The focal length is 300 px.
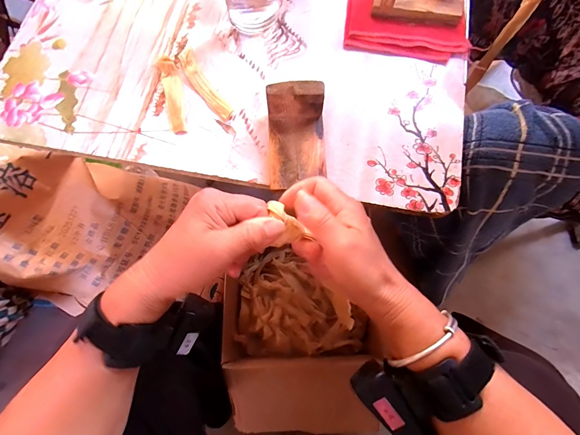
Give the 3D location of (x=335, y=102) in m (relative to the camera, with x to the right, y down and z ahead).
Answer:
(0.056, -0.141, 0.372)

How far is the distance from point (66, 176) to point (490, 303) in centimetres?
91.4

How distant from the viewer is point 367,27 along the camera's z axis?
39.6 cm

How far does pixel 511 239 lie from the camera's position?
2.509 ft

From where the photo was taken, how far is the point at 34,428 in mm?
211

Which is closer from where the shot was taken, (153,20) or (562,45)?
(153,20)

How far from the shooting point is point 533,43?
514 mm

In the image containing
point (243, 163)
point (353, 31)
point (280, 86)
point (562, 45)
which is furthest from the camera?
point (562, 45)

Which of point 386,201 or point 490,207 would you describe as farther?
point 490,207

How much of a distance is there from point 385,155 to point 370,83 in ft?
0.332

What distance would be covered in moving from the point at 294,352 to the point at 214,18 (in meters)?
0.578

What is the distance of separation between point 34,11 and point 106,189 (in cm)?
26.7

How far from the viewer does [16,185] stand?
462 mm

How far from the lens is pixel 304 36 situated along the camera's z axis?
40.5 cm

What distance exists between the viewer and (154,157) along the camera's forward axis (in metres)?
0.360

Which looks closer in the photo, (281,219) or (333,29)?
(281,219)

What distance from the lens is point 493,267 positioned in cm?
74.5

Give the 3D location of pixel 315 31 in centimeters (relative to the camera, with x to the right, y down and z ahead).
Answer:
(3.5, -25.0, 40.6)

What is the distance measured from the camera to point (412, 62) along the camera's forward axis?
15.31 inches

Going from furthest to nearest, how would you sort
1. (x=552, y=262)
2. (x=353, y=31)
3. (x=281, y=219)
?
1. (x=552, y=262)
2. (x=353, y=31)
3. (x=281, y=219)

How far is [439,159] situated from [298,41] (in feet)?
0.781

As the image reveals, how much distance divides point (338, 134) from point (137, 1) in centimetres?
34.9

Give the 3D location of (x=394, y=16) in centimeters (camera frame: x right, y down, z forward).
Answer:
(13.7, -26.1, 39.5)
